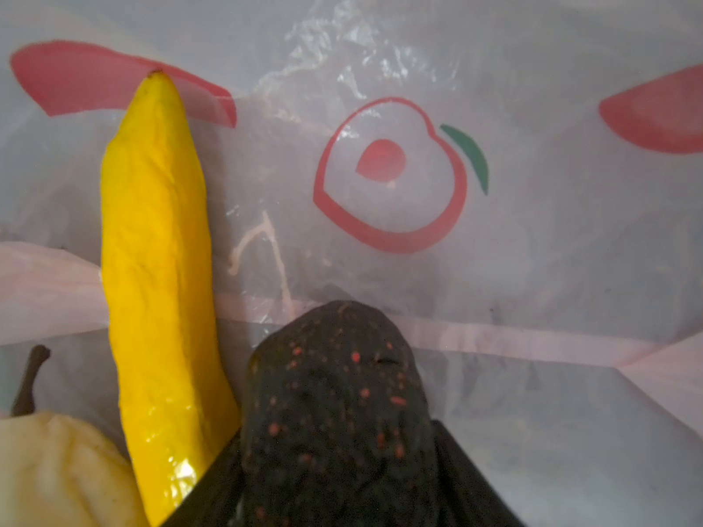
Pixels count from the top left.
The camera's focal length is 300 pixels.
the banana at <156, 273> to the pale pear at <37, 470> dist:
2.3 inches
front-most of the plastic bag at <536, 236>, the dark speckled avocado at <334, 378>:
the dark speckled avocado
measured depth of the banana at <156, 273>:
3.2 inches
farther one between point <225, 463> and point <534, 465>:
point <534, 465>
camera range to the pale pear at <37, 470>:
3.0 inches
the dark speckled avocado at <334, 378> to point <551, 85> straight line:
4.2 inches
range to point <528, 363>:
4.1 inches
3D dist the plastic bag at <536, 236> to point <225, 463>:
4.3 inches
